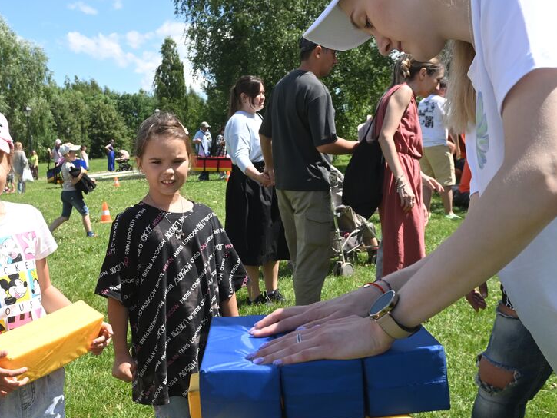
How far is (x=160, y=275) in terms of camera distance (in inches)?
122

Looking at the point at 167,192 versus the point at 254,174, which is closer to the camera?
the point at 167,192

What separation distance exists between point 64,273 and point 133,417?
16.7ft

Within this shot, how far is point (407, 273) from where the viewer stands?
83.6 inches

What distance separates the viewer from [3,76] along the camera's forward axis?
162 ft

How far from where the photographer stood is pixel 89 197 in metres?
21.5

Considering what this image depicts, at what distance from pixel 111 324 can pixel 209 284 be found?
484 mm

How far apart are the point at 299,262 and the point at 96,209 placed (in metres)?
12.7

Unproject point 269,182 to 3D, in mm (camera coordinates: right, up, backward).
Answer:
(-99, 255, -7087)

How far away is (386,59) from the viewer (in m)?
38.6

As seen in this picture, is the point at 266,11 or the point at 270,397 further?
the point at 266,11

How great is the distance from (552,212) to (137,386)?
7.43 ft

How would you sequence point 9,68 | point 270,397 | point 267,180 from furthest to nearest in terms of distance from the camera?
point 9,68 → point 267,180 → point 270,397

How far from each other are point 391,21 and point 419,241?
373 centimetres

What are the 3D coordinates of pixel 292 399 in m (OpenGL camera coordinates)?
(0.03, -0.46, -1.73)

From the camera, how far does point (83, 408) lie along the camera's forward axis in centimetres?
486

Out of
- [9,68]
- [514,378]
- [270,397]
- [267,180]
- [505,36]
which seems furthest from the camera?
[9,68]

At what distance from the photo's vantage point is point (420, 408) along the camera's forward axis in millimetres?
1795

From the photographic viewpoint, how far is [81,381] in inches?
210

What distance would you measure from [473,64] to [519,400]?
6.45 ft

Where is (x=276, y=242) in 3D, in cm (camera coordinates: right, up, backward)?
(-2, -35, -741)

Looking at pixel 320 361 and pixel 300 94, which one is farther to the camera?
pixel 300 94

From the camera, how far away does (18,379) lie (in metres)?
2.46
